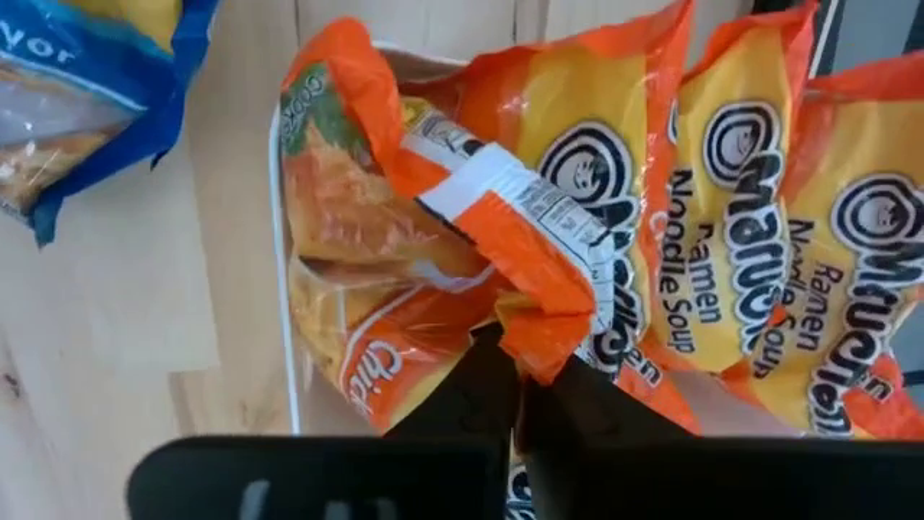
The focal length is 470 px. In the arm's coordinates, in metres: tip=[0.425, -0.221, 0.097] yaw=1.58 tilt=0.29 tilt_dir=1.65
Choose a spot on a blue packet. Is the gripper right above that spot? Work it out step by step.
Blue packet: pixel (101, 57)
Going straight down, the gripper lands at: (424, 232)
Error right in the picture: about -0.087 m
Error up in the picture: about 0.063 m
Picture right, in the arm's axes = (cos(yaw), sin(yaw)) = (cos(1.58), sin(1.58)) = (-0.009, 1.000)
Picture up, in the arm's axes = (-sin(yaw), cos(yaw)) = (-1.000, -0.009)
Move = error right * picture right + error up * picture up = -0.087 * (-0.009, 1.000) + 0.063 * (-1.000, -0.009) = (-0.062, -0.088) m
Goal = tip + move = (0.425, -0.221) + (-0.062, -0.088) = (0.363, -0.309) m
Distance to move = sqrt((-0.062)^2 + (-0.088)^2) = 0.108 m
Lined up (within 0.02 m)? 0.108 >= 0.02, so no
